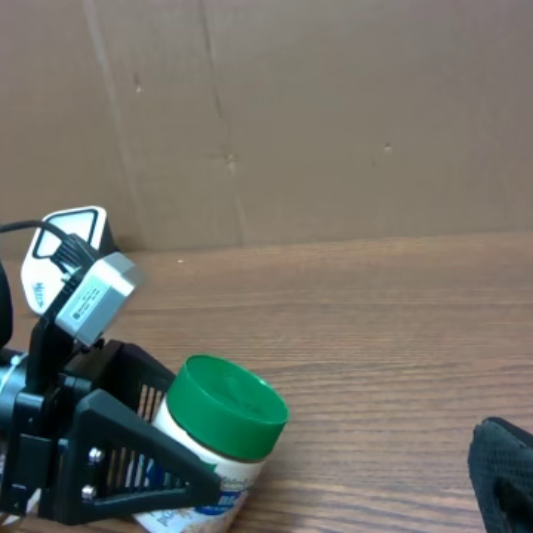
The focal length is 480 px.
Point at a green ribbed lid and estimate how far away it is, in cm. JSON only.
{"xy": [225, 406], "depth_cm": 23.8}
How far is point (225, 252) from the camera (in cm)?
64.9
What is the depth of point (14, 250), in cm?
76.6
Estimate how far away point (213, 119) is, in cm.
59.1
